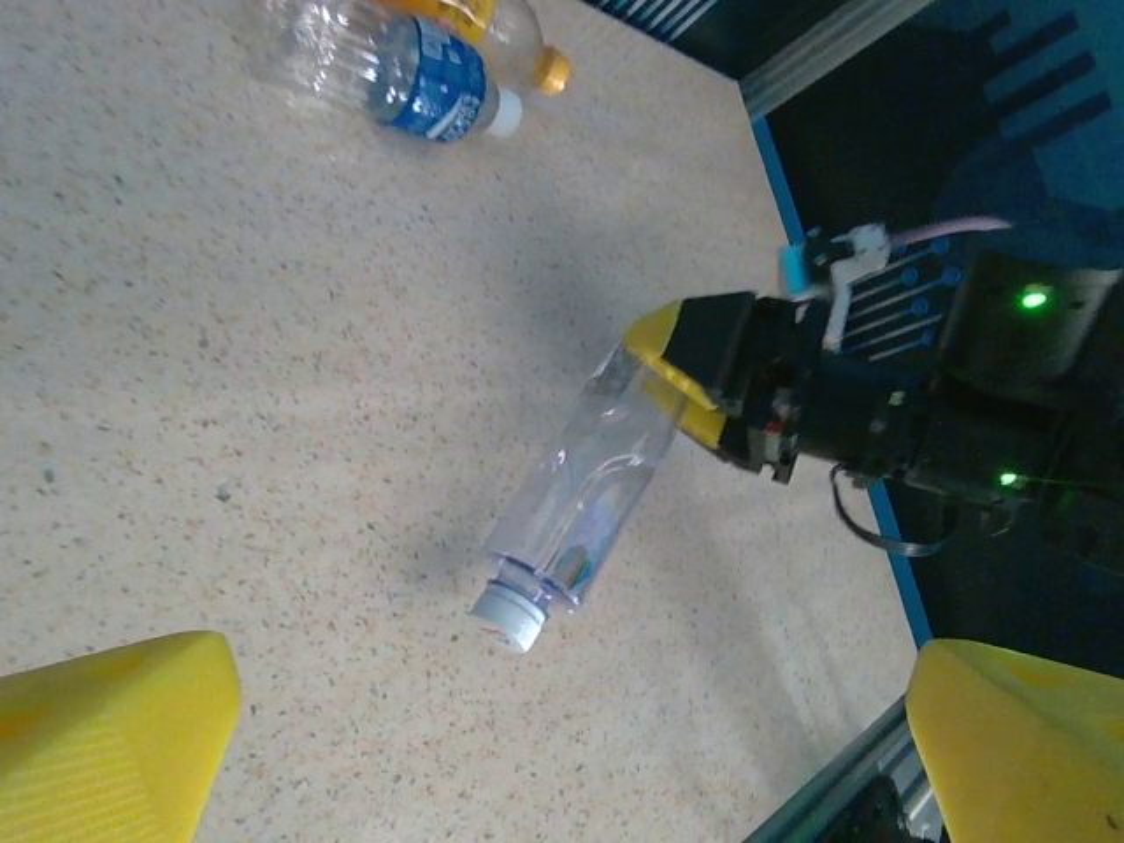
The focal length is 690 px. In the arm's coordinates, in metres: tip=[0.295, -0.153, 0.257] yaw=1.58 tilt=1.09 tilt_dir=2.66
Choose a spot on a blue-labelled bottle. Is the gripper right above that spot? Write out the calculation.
Blue-labelled bottle: at (422, 79)
Where the gripper would land: (144, 704)
Error right in the picture: about 0.050 m
Error up in the picture: about 0.328 m
Picture right, in the arm's axes = (cos(yaw), sin(yaw)) = (cos(1.58), sin(1.58)) = (-0.009, 1.000)
Picture up, in the arm's axes = (-sin(yaw), cos(yaw)) = (-1.000, -0.009)
Move = error right * picture right + error up * picture up = 0.050 * (-0.009, 1.000) + 0.328 * (-1.000, -0.009) = (-0.328, 0.047) m
New position = tip + move = (0.295, -0.153) + (-0.328, 0.047) = (-0.033, -0.106) m
Distance to move = sqrt((-0.328)^2 + 0.047^2) = 0.331 m
Lined up (within 0.02 m)? 0.331 >= 0.02, so no
